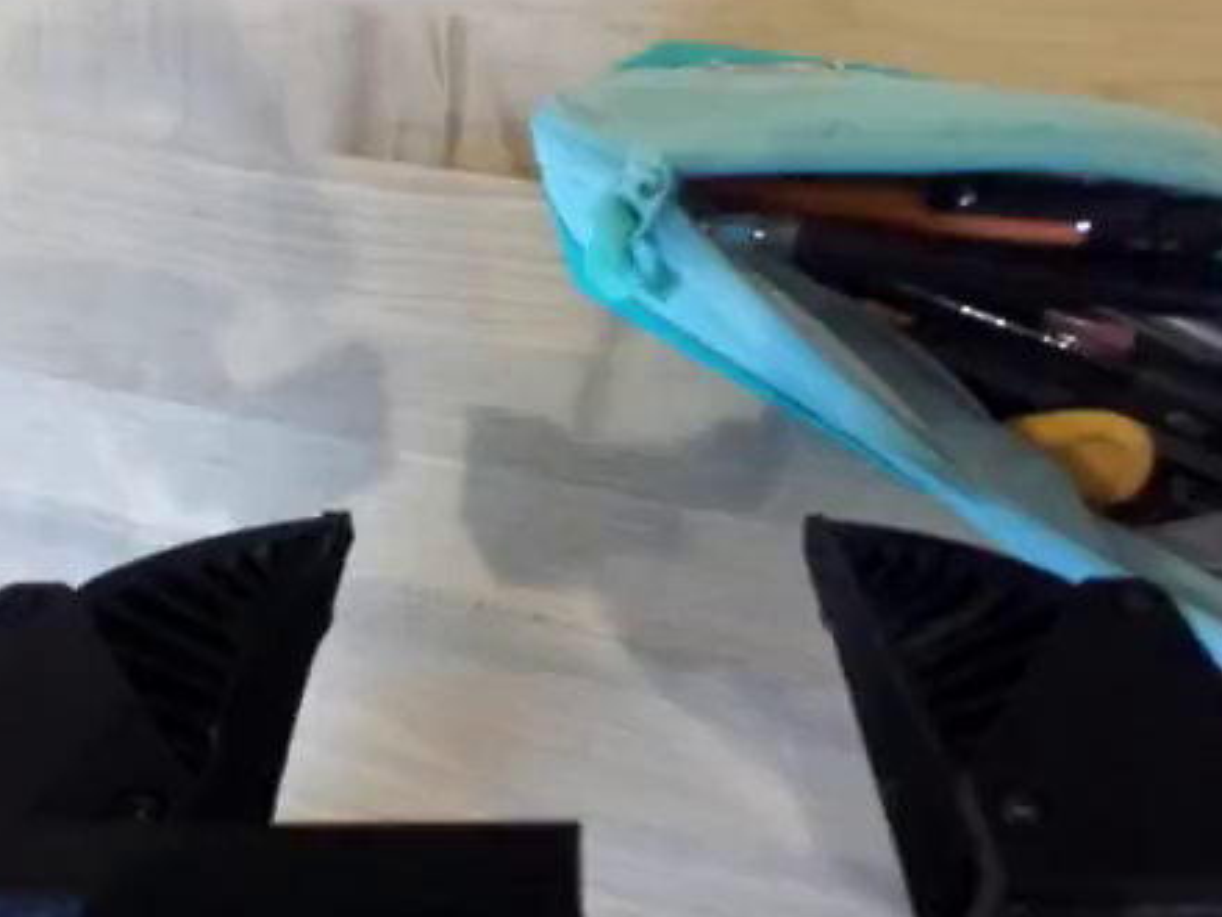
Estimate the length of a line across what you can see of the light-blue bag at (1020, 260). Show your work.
True size ~ 8.7 cm
Edge pixels: (934, 500), (1079, 97)
Apparent size = sqrt((1079 - 934)**2 + (500 - 97)**2) = 428 px
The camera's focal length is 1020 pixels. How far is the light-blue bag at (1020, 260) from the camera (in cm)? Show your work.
Distance from the camera = focal length * true size / apparent size = 1020 * 8.7 / 428 = 20.7 cm
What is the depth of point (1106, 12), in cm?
27.1
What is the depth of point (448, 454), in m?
0.335
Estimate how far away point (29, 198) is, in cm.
36.1
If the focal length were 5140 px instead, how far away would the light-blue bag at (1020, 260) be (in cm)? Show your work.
Distance from the camera = focal length * true size / apparent size = 5140 * 8.7 / 428 = 104.5 cm
